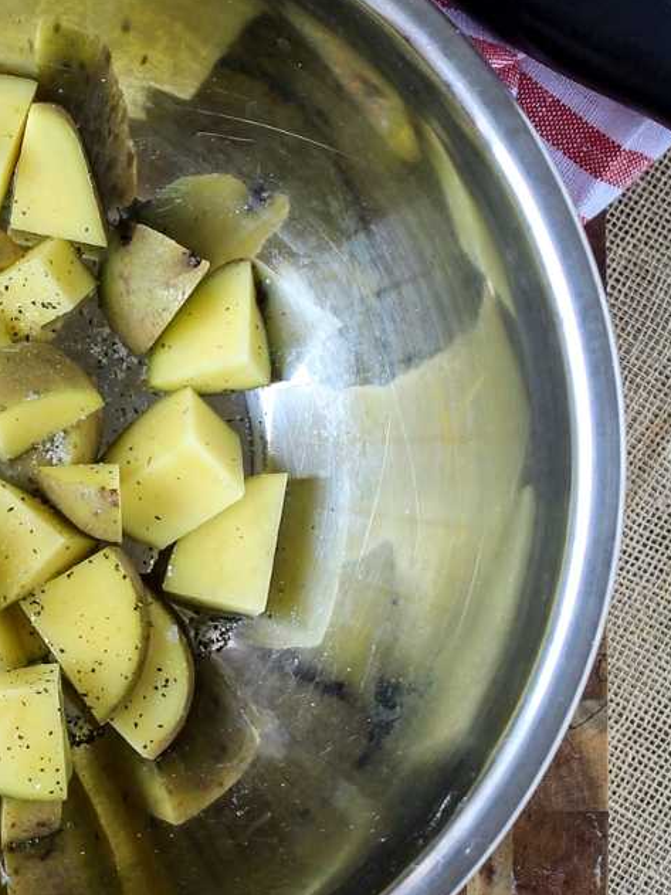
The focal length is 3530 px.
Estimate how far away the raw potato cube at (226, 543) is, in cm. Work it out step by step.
Edge pixels: (252, 476), (252, 618)
True size: about 2.7 cm
Size in pixels = 618 - 476 = 142 px
Depth = focal length * true size / size in pixels = 3530 * 2.7 / 142 = 67.1 cm
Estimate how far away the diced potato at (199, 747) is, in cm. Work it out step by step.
Edge pixels: (243, 700), (150, 815)
True size: about 2.9 cm
Size in pixels = sqrt((243 - 150)^2 + (815 - 700)^2) = 148 px
Depth = focal length * true size / size in pixels = 3530 * 2.9 / 148 = 69.2 cm
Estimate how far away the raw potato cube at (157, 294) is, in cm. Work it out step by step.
Edge pixels: (190, 251), (122, 345)
True size: about 2.3 cm
Size in pixels = sqrt((190 - 122)^2 + (345 - 251)^2) = 116 px
Depth = focal length * true size / size in pixels = 3530 * 2.3 / 116 = 70.0 cm
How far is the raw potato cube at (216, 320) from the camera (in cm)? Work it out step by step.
Edge pixels: (224, 265), (224, 394)
True size: about 2.5 cm
Size in pixels = 394 - 265 = 129 px
Depth = focal length * true size / size in pixels = 3530 * 2.5 / 129 = 68.4 cm
